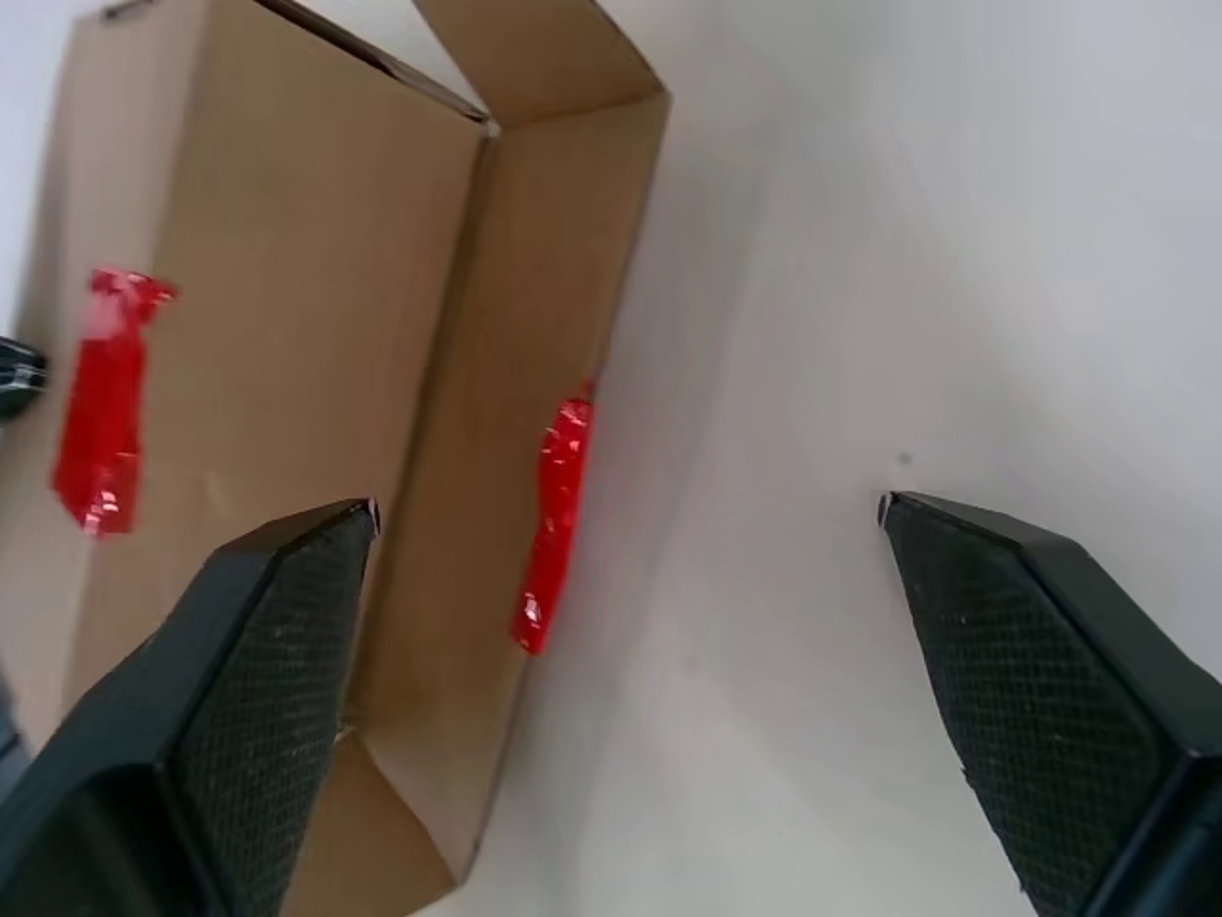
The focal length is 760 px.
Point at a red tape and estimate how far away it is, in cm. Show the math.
Location: (552, 512)
Edge pixels: (532, 654), (574, 398)
Apparent span = √((574 - 532)² + (654 - 398)²) = 259 px
Actual span ≈ 4.6 cm
Distance from the camera = focal length · actual span / apparent span = 760 · 4.6 / 259 = 13.5 cm
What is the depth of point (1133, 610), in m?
0.066
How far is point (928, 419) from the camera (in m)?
0.107
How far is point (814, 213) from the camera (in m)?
0.121
